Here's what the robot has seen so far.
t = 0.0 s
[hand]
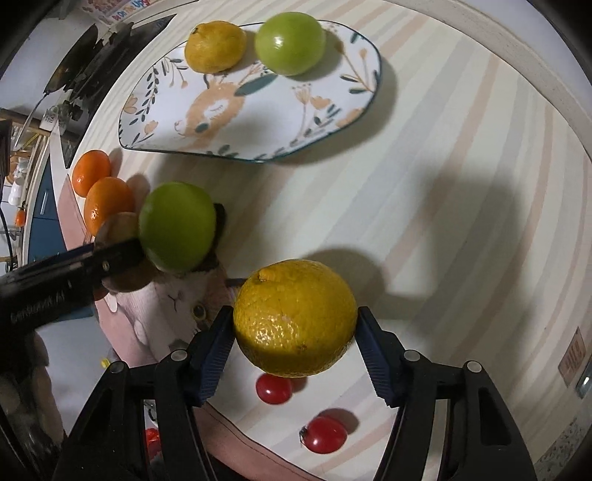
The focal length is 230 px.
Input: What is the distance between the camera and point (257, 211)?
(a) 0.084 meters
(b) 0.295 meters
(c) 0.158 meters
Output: (c) 0.158 meters
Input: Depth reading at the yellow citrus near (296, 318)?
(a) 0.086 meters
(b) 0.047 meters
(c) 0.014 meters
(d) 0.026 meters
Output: (a) 0.086 meters
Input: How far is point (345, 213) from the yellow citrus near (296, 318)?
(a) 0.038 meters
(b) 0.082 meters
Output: (b) 0.082 meters
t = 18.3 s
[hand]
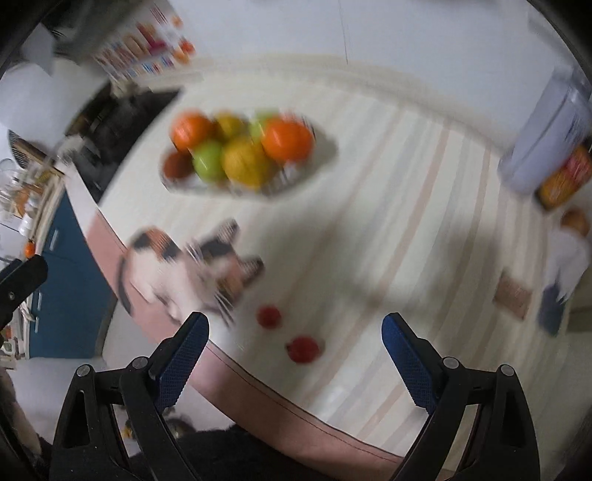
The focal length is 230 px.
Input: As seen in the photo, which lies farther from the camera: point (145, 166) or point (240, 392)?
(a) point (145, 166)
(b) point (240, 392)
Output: (a) point (145, 166)
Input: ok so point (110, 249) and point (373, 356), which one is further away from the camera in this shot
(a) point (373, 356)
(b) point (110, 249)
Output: (b) point (110, 249)
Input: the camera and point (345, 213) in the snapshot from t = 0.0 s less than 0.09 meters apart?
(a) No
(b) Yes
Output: (a) No
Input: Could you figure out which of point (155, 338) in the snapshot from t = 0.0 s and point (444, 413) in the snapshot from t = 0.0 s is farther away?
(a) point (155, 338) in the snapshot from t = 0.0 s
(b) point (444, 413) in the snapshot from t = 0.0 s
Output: (a) point (155, 338) in the snapshot from t = 0.0 s
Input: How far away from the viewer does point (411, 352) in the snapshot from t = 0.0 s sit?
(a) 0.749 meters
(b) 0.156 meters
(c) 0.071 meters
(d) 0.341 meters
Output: (c) 0.071 meters
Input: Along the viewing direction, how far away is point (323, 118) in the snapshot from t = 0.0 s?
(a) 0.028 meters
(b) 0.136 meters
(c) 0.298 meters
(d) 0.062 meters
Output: (b) 0.136 meters
